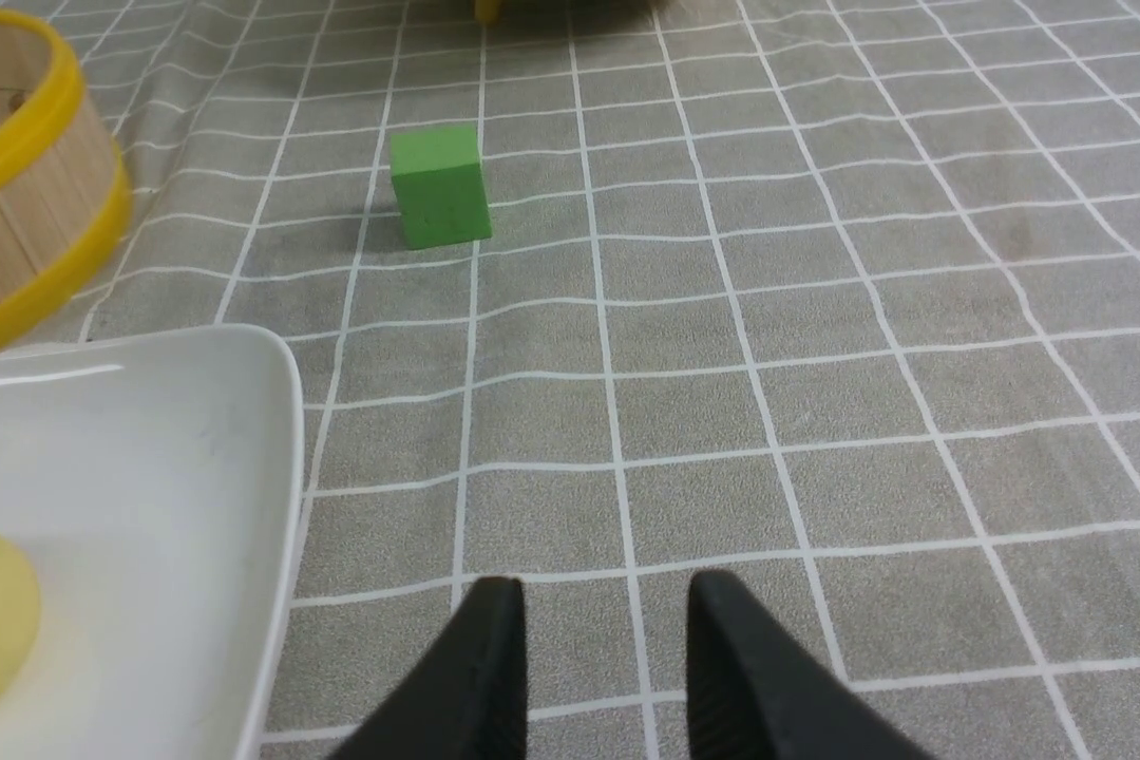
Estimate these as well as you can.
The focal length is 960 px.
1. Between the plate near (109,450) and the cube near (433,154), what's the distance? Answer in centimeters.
16.6 cm
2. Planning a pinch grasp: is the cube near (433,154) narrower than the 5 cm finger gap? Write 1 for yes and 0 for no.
1
